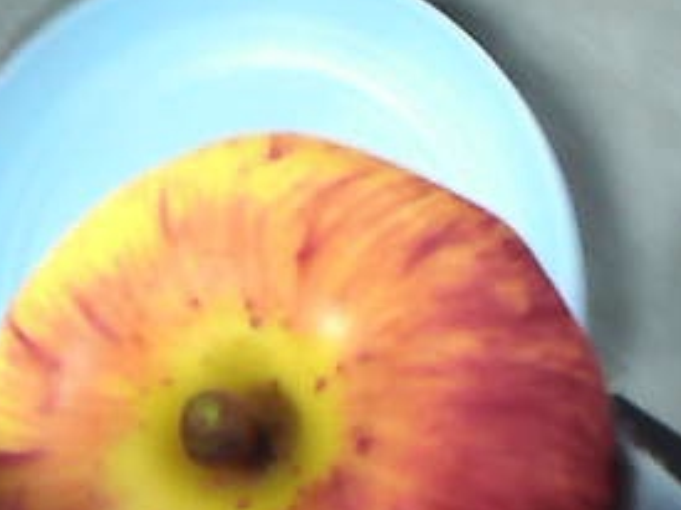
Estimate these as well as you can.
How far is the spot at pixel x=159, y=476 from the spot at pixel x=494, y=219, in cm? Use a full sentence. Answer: The spot at pixel x=494, y=219 lies at a distance from the spot at pixel x=159, y=476 of about 4 cm.
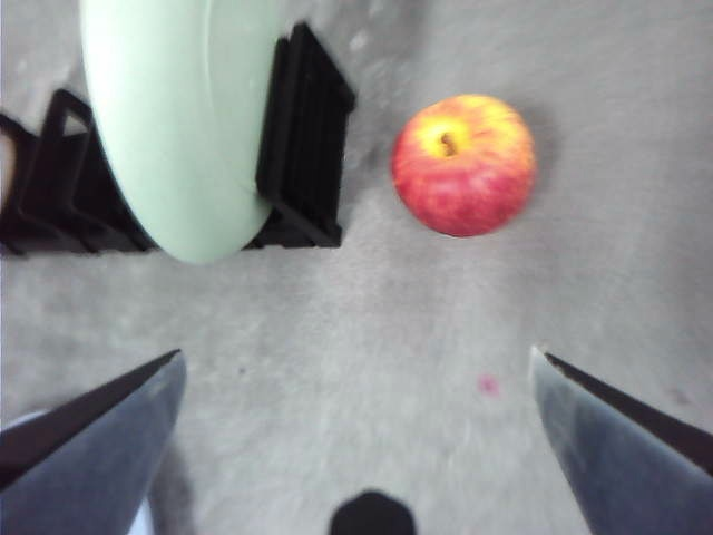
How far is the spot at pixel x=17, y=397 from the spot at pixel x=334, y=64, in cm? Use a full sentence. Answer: The spot at pixel x=334, y=64 lies at a distance from the spot at pixel x=17, y=397 of about 36 cm.
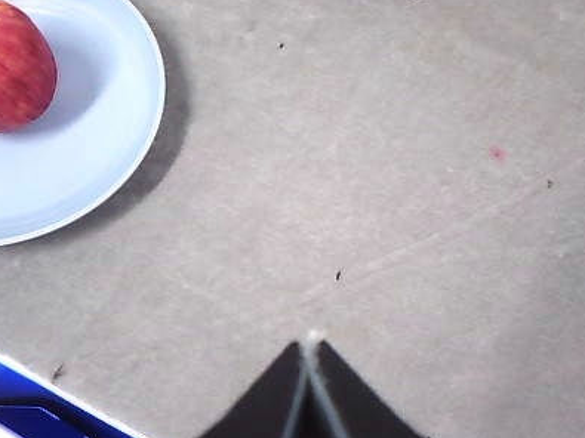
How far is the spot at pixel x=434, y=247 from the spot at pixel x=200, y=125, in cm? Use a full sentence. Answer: The spot at pixel x=200, y=125 lies at a distance from the spot at pixel x=434, y=247 of about 17 cm.
